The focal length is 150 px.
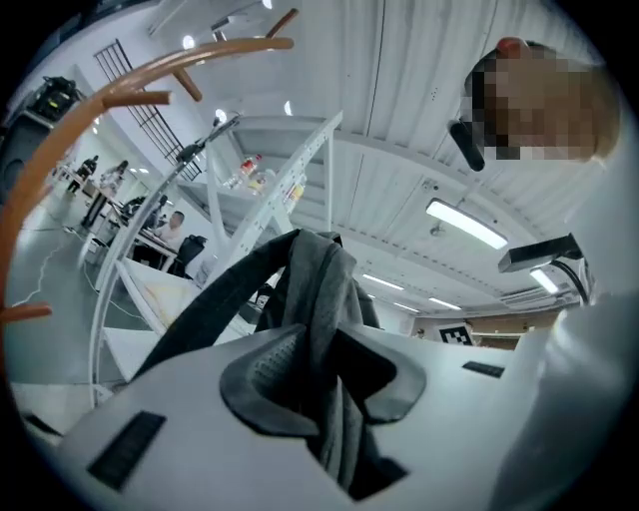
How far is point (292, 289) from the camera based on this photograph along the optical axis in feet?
0.362

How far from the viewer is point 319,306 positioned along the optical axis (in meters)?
0.102

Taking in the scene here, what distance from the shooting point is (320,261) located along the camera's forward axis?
0.115 m

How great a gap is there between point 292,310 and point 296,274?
27mm

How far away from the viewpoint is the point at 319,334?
0.313 ft

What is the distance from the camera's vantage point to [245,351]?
0.205 ft

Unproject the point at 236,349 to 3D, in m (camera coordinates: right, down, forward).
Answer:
(-0.042, 0.049, 0.063)

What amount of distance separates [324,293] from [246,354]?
6.3 cm

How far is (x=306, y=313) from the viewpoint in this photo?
105mm

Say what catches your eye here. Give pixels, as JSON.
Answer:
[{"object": "black shoulder strap", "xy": [215, 300]}, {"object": "coat rack", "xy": [121, 101]}]

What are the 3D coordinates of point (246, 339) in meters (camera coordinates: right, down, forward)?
(-0.042, 0.049, 0.074)

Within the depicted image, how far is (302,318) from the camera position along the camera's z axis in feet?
0.342

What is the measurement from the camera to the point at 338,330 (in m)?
0.093
